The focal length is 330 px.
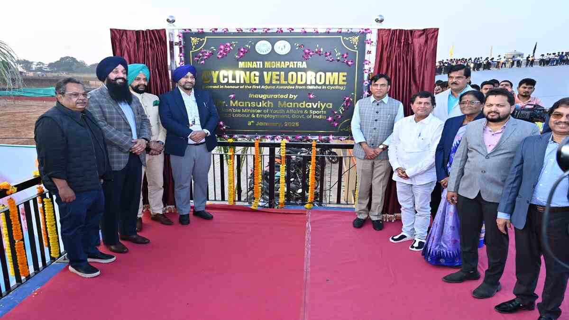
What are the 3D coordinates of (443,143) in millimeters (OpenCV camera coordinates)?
(1246, -130, 2562)

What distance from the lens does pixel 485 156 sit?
2.03 meters

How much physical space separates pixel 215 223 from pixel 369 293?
177 centimetres

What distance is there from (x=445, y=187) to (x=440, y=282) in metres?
0.71

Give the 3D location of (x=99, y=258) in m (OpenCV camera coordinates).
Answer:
(-1.48, 0.79, 2.62)

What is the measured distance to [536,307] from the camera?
205 centimetres

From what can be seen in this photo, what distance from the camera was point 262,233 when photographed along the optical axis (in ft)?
10.5

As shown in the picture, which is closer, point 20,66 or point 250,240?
point 250,240

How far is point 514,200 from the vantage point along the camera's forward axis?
6.20 feet

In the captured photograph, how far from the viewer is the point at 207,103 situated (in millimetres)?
3340

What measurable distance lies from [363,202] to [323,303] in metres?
1.44

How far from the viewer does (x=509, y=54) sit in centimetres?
965

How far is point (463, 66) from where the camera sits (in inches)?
117

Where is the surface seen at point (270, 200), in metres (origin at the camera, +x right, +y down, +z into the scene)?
(-0.17, 0.48, 3.89)

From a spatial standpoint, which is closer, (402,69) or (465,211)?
(465,211)

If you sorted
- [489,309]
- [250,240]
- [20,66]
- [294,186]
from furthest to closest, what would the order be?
[20,66]
[294,186]
[250,240]
[489,309]

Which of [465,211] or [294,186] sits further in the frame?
[294,186]

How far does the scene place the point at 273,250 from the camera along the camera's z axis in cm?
286

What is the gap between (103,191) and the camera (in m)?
2.63

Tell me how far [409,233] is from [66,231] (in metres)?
2.82

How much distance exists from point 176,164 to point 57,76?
21.8 m

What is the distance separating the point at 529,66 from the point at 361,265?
10239 mm

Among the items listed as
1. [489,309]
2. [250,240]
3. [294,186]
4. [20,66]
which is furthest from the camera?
[20,66]
